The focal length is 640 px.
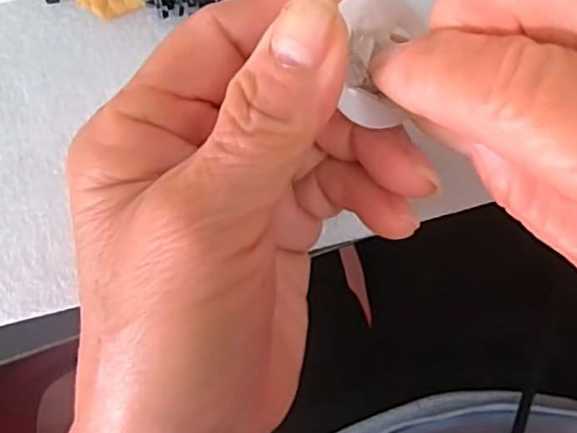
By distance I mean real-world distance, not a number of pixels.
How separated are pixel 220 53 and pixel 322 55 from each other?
3.1 cm

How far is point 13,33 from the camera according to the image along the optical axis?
0.213 meters

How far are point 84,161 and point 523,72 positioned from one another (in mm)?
99

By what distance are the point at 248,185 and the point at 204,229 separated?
1.3 centimetres

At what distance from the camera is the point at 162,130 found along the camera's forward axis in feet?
0.491

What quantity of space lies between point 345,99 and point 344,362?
8.64 inches

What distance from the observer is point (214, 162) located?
0.443 feet

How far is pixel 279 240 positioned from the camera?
180mm

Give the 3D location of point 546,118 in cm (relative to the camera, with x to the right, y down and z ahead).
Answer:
(4.3, -1.7, 10.7)

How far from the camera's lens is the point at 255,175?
0.136 m

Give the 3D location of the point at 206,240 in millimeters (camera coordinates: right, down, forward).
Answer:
(-17, 4, 131)

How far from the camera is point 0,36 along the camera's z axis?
0.213 meters

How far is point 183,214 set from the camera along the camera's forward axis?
132 millimetres

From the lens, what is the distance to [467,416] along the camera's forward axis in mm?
318

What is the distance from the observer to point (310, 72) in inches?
5.38

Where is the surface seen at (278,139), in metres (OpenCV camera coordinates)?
(-0.002, -0.017, 0.137)
